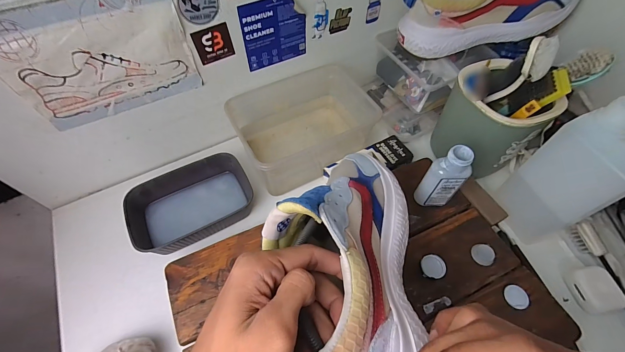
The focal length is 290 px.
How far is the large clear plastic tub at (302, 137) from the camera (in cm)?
48.6
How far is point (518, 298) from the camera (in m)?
0.35
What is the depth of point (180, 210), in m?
0.41
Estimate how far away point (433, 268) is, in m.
0.36
